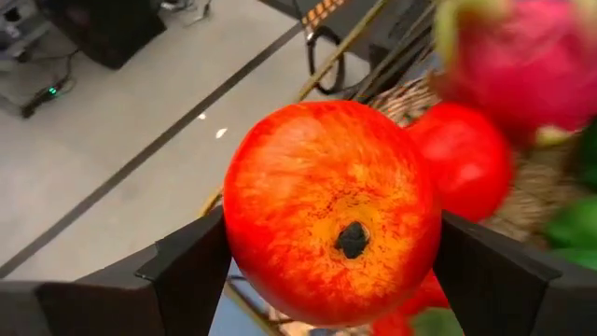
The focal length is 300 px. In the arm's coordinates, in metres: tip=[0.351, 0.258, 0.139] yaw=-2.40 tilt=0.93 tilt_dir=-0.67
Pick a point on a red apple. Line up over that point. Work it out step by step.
Red apple: at (332, 210)
Going straight down, the gripper lands at: (328, 223)
Gap right in the picture ≈ 0.005 m
Gap up in the picture ≈ -0.008 m (measured in the arm's xy plane; from this camera angle, the point appears above the landing spot)
Picture right, in the arm's axes = (cos(yaw), sin(yaw)) = (cos(-2.40), sin(-2.40)) = (-0.737, -0.675)
Picture up, in the arm's axes = (-sin(yaw), cos(yaw)) = (0.675, -0.737)
Move = gap right * picture right + gap up * picture up = 0.005 * (-0.737, -0.675) + (-0.008) * (0.675, -0.737) = (-0.009, 0.003) m
Target = tip + move = (0.351, 0.258) + (-0.009, 0.003) = (0.342, 0.261) m
Length of the move = sqrt((-0.009)^2 + 0.003^2) = 0.009 m
Already lined up (within 0.02 m)? 0.009 < 0.02, so yes
